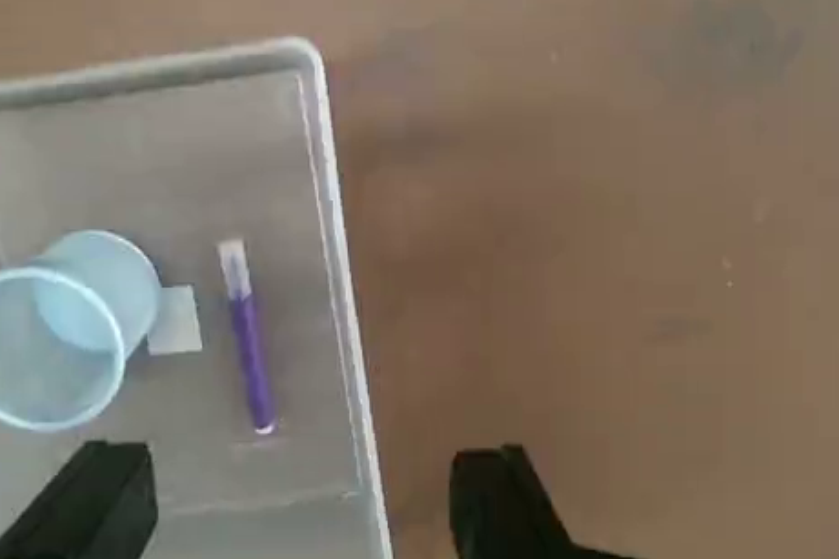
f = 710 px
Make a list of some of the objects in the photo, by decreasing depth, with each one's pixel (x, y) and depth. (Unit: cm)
- white square eraser: [175, 328]; 46.5 cm
- purple marker: [232, 252]; 45.3 cm

